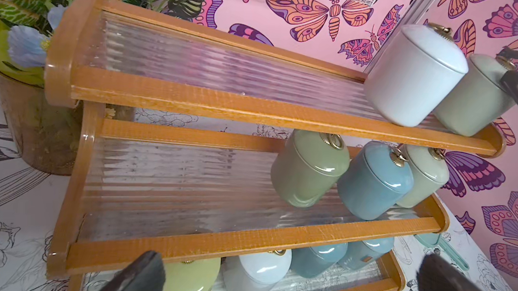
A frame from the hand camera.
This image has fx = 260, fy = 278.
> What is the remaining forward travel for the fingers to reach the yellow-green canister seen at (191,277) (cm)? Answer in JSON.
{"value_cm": 11.2}
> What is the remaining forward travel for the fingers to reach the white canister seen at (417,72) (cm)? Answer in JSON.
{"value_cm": 17.4}
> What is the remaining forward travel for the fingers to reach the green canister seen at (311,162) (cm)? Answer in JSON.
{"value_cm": 17.1}
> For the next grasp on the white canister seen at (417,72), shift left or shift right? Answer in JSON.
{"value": "right"}
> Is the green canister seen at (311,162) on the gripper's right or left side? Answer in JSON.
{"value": "right"}
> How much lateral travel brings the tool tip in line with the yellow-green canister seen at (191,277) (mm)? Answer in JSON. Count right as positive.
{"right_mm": -105}
